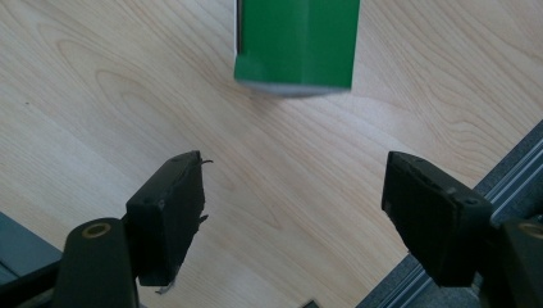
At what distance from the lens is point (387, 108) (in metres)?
0.209

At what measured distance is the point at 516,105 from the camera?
0.710 ft

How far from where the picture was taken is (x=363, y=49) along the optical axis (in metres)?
0.199

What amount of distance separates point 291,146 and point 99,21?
155mm

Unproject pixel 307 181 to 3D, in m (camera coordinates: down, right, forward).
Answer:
(0.021, 0.029, 0.215)

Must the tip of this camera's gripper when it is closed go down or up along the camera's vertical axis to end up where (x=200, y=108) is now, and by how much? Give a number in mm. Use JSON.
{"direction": "up", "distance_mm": 39}

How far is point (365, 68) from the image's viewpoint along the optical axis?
202 mm

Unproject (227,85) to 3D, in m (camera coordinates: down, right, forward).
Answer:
(-0.048, -0.031, 0.197)

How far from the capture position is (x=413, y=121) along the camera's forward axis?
0.696 ft

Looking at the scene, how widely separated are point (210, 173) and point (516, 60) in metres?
0.246

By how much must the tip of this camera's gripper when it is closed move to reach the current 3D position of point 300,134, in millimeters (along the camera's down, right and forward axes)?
(-21, 13, 95)

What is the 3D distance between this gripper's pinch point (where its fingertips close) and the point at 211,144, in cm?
10.6

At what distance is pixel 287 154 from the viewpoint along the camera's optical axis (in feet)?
0.688

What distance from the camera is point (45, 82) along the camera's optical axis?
0.187 metres

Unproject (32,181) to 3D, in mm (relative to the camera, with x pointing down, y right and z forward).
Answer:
(20, -172, 199)

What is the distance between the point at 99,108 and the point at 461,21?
0.875ft

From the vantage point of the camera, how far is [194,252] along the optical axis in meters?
0.219

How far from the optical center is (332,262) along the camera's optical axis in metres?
0.230

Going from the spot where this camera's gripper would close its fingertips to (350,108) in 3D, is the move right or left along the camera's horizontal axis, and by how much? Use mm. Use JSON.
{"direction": "right", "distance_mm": 50}

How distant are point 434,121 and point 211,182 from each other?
0.581 feet

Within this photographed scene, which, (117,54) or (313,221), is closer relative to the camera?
(117,54)

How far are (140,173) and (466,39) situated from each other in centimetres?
26.0

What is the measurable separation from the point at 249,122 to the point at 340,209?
99 millimetres

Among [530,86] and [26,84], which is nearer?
[26,84]
